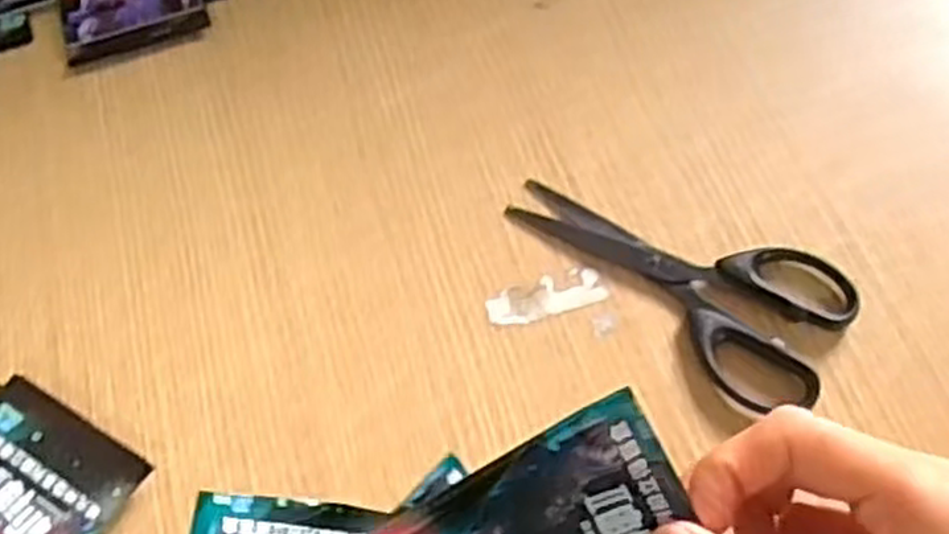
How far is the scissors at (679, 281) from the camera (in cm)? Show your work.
Opposite edges: (530, 179), (806, 408)
True span across the view ≈ 15.7 cm
Span in pixels = √((806 − 530)² + (408 − 179)²) = 359 px
Focal length ≈ 930 px
Depth = focal length × true span ÷ span in pixels = 930 × 15.7 ÷ 359 = 40.7 cm
